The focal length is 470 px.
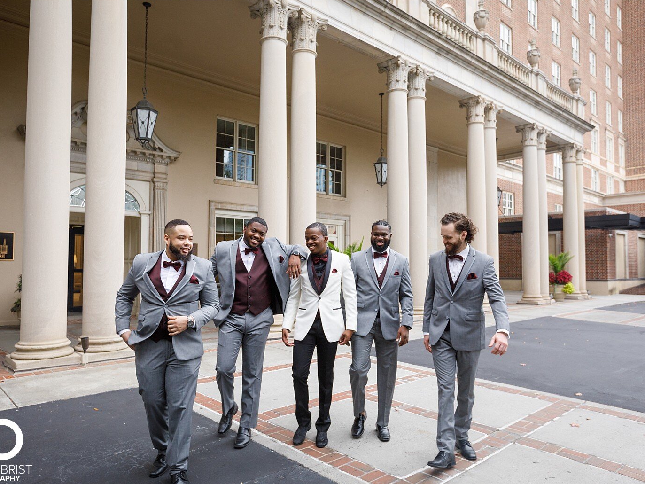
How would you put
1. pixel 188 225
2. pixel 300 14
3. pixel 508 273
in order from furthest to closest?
pixel 508 273
pixel 300 14
pixel 188 225

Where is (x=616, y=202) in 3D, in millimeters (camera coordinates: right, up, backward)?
(21330, 2877, -34816)

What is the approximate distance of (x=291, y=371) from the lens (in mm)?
6953

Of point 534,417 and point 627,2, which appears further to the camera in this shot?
point 627,2

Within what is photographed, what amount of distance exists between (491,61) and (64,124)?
14225 millimetres

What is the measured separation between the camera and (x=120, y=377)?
635 cm

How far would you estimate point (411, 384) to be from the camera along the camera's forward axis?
641 cm

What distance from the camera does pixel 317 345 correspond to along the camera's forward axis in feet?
14.0

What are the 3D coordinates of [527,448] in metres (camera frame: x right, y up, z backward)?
(1.77, -1.78, -4.12)

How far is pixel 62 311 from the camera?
694 cm

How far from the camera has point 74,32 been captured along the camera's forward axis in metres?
11.6

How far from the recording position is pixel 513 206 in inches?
1158

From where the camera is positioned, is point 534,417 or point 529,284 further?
point 529,284

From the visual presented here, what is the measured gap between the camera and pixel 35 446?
3.93 m

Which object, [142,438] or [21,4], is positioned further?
[21,4]

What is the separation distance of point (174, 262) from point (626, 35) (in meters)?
49.8

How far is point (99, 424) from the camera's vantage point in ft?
14.8

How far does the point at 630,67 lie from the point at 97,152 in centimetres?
4676

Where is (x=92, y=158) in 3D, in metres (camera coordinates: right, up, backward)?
(-3.55, 1.29, -7.28)

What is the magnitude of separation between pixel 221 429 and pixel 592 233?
26.4 metres

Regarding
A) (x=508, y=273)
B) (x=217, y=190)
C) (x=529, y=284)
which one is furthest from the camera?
(x=508, y=273)

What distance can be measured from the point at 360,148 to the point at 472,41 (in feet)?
18.7

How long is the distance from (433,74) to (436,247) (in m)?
9.91
